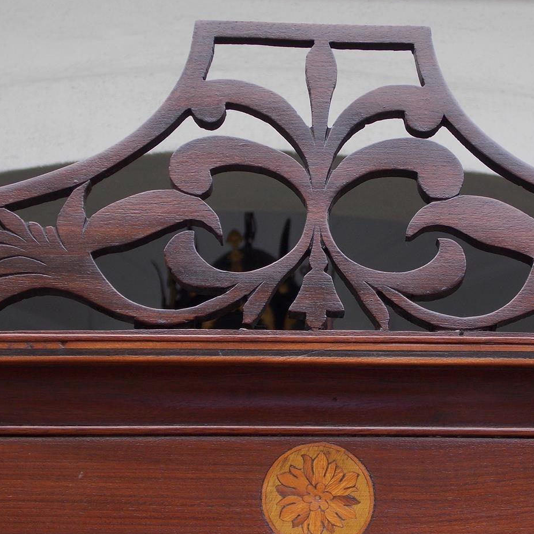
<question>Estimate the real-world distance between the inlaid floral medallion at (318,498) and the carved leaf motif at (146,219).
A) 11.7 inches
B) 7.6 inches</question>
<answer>B)</answer>
